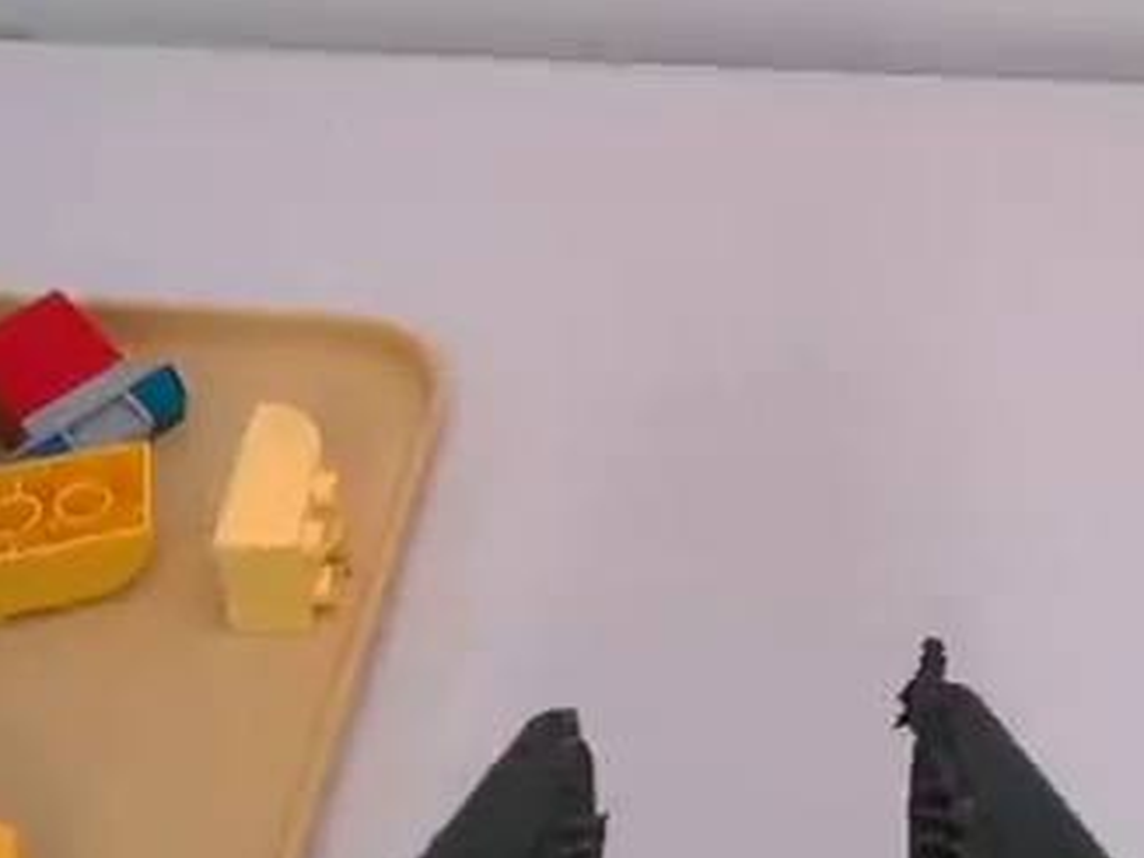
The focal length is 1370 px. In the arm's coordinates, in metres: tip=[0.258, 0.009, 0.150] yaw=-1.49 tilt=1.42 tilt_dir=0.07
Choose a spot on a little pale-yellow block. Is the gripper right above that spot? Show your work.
Little pale-yellow block: pixel (267, 520)
Going straight down, the gripper lands: below the image
Gap right in the image ≈ -0.107 m
Gap up in the image ≈ 0.169 m
Image right, in the arm's axes = (cos(yaw), sin(yaw)) = (cos(-1.49), sin(-1.49)) = (0.081, -0.997)
Image up, in the arm's axes = (-sin(yaw), cos(yaw)) = (0.997, 0.081)
Move = gap right × image right + gap up × image up = -0.107 × (0.081, -0.997) + 0.169 × (0.997, 0.081) = (0.160, 0.120) m
Goal = tip + move = (0.258, 0.009) + (0.160, 0.120) = (0.418, 0.129) m
Distance to move = √(0.160² + 0.120²) = 0.200 m
Lined up (within 0.02 m)? 0.200 ≥ 0.02, so no
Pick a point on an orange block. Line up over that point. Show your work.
Orange block: pixel (15, 541)
Going straight down, the gripper lands: below the image
Gap right in the image ≈ -0.170 m
Gap up in the image ≈ 0.172 m
Image right, in the arm's axes = (cos(yaw), sin(yaw)) = (cos(-1.49), sin(-1.49)) = (0.081, -0.997)
Image up, in the arm's axes = (-sin(yaw), cos(yaw)) = (0.997, 0.081)
Move = gap right × image right + gap up × image up = -0.170 × (0.081, -0.997) + 0.172 × (0.997, 0.081) = (0.158, 0.183) m
Goal = tip + move = (0.258, 0.009) + (0.158, 0.183) = (0.416, 0.192) m
Distance to move = √(0.158² + 0.183²) = 0.242 m
Lined up before moving (within 0.02 m)? 0.242 ≥ 0.02, so no
